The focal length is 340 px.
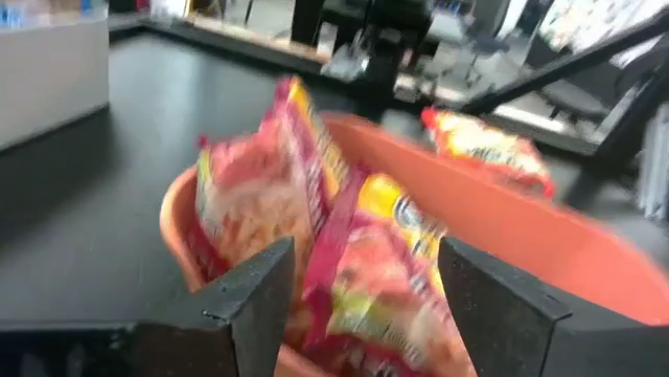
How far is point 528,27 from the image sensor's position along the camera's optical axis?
15.290 ft

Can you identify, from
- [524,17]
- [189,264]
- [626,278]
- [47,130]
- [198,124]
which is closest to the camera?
[189,264]

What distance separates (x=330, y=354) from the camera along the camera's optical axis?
119 millimetres

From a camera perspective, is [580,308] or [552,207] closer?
[580,308]

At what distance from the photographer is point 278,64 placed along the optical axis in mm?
501

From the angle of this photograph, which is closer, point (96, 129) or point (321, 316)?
point (321, 316)

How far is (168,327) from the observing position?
0.040 metres

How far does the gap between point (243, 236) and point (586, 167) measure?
1.736 ft

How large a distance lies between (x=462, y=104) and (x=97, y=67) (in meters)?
0.442

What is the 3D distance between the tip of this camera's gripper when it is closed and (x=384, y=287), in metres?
0.014

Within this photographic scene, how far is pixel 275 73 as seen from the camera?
1.588 ft

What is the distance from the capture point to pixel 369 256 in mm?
126

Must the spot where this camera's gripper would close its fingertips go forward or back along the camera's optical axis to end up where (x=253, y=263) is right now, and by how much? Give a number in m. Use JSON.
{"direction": "back", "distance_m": 0.026}

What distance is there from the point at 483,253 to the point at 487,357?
2.5 centimetres

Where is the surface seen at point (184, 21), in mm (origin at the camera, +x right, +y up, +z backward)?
(-251, 278, -550)

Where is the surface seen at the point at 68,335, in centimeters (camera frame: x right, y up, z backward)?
(-2.8, -1.5, -3.5)

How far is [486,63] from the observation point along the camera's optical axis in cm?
438.5

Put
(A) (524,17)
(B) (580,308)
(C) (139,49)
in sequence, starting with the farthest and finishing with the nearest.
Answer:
(A) (524,17), (C) (139,49), (B) (580,308)

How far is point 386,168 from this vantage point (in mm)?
209

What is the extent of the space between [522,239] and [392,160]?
8.9 centimetres

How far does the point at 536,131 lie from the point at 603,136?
0.090 metres

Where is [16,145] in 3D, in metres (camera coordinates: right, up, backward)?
(-0.236, 0.034, -0.246)

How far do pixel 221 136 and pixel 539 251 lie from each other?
0.896 ft

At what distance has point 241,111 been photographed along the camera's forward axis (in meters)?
0.369

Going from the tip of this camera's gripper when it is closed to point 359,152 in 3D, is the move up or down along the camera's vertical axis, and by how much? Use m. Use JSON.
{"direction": "up", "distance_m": 0.043}

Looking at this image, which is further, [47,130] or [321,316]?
[47,130]

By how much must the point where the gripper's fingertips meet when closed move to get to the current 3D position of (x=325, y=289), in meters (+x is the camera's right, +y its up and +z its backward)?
(-0.014, -0.014, -0.006)
